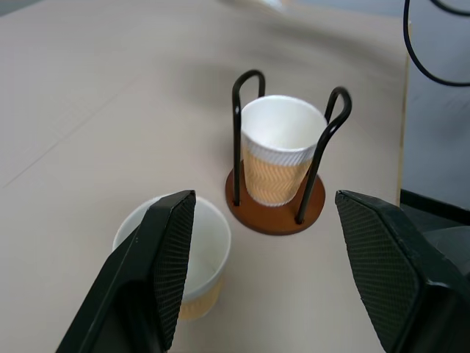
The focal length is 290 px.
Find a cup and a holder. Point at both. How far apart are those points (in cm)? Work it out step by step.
Cup: at (283, 128), depth ≈ 26.9 cm
Holder: at (286, 220), depth ≈ 28.3 cm
Difference in the image plane ≈ 8.8 cm
Depth difference = 28.3 − 26.9 = 1.4 cm
Distance = √(difference in the image plane² + depth difference²) = √(8.8² + 1.4²) = 8.9 cm
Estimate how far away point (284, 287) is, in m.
0.25
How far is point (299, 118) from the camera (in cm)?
26.0
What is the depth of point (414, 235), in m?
0.07
